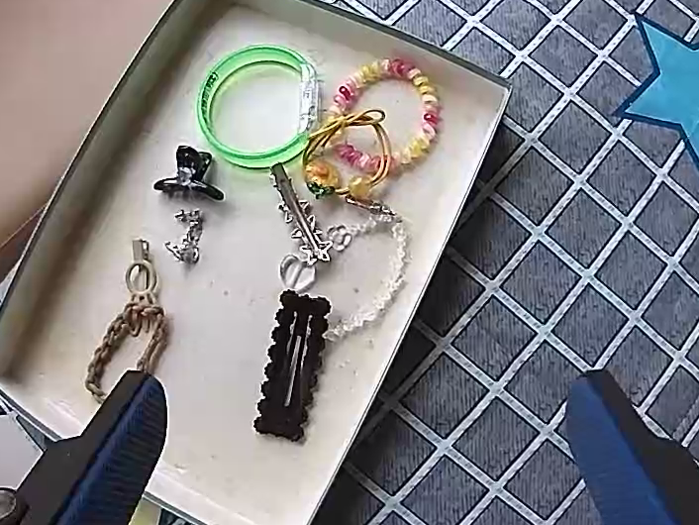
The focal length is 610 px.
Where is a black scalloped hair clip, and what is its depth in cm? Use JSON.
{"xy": [306, 315], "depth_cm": 32.4}
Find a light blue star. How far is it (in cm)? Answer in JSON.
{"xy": [690, 96], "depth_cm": 37.1}
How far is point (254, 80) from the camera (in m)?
0.368
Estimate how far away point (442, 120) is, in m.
0.362
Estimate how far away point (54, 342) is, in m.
0.331
